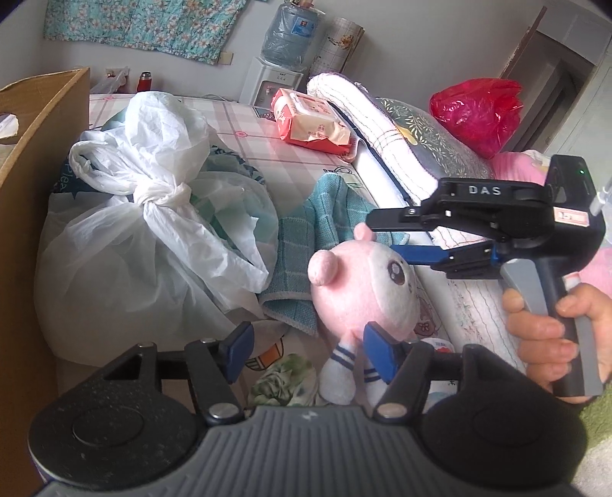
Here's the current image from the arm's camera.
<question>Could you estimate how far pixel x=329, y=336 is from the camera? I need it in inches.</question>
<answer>The distance between the lens and pixel x=329, y=336 is 9 in.</answer>
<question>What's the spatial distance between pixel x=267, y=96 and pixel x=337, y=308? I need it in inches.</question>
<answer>The vector from pixel x=267, y=96 to pixel x=337, y=308 has a length of 66 in.</answer>
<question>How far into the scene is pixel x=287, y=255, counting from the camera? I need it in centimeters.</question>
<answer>The camera sees pixel x=287, y=255 at a depth of 24 cm.</answer>
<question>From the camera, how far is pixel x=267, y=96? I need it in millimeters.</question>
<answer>Pixel x=267, y=96 is at a depth of 1490 mm.</answer>
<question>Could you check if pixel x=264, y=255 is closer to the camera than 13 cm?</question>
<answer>no</answer>
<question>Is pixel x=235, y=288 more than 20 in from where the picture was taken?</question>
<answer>no</answer>
